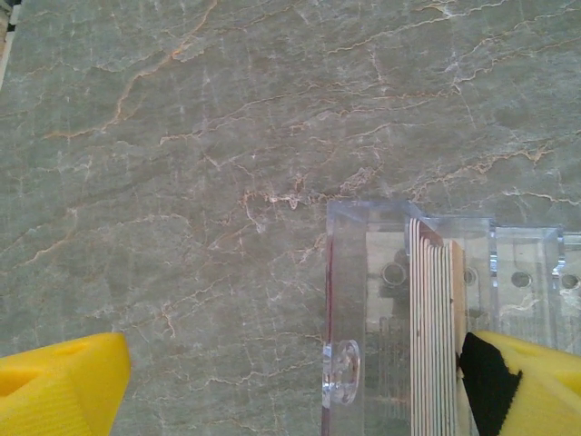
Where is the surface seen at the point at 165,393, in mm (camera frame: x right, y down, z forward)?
(-75, 109, 221)

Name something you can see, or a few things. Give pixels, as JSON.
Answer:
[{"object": "clear acrylic rack", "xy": [363, 300]}]

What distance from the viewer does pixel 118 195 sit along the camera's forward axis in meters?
0.258

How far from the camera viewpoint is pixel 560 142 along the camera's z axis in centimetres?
17.1

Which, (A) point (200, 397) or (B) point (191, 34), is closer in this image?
(A) point (200, 397)

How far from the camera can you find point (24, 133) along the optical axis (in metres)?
0.305

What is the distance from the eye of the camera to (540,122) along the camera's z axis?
17.6 cm

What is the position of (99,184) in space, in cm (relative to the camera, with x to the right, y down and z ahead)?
(-14.0, -2.6, 26.6)

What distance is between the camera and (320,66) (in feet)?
0.725

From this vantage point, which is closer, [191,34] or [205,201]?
[205,201]

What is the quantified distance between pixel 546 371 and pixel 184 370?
199mm

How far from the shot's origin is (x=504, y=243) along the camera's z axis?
0.566 feet

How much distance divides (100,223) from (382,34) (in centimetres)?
22.9

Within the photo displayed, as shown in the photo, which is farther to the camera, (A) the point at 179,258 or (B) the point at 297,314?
(A) the point at 179,258

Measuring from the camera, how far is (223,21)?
0.252 metres

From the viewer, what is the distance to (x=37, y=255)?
276 millimetres

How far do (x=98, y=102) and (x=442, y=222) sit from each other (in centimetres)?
26.7

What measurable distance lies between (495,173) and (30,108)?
1.180ft
